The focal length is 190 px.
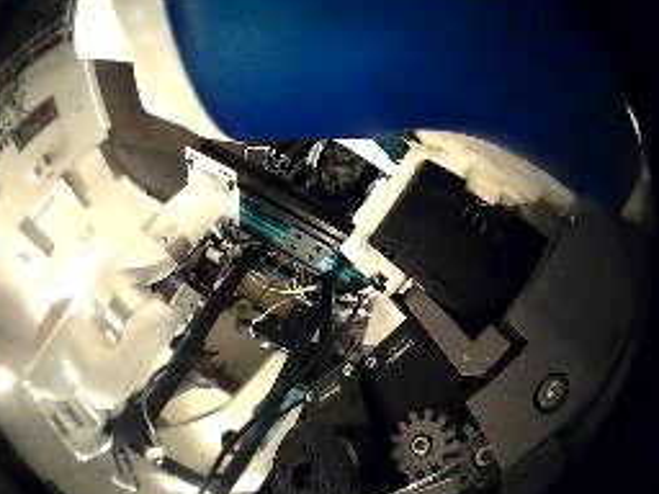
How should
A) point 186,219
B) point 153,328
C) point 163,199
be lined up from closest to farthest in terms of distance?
point 153,328 → point 186,219 → point 163,199

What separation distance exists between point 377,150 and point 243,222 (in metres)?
0.309

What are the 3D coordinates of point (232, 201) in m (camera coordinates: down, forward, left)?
(-0.089, 0.352, 0.190)

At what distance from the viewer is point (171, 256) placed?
254 millimetres

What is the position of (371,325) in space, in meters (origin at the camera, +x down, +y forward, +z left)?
(0.153, 0.371, -0.085)

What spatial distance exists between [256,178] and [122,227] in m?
3.339

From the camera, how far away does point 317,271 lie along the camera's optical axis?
459 mm

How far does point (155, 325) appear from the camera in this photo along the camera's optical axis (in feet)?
0.644

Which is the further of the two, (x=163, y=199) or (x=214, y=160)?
(x=163, y=199)

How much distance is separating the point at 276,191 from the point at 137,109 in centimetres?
254.6

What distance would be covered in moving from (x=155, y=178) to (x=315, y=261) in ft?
9.884

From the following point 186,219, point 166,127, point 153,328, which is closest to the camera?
point 153,328

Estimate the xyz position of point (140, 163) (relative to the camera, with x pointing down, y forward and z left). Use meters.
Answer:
(-1.173, 1.825, 2.670)

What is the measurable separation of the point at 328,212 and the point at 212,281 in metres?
0.384

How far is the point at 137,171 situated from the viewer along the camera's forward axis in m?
1.998

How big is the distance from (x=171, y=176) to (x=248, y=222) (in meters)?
2.394

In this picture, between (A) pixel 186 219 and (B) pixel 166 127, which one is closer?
(A) pixel 186 219

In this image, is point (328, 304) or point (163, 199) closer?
point (328, 304)

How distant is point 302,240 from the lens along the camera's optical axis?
38.0 cm

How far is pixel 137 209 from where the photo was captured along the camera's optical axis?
6.967 ft

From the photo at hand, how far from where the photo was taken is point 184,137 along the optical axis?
1323 mm

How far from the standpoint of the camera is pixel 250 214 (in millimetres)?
372

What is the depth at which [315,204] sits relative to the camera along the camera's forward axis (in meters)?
0.324
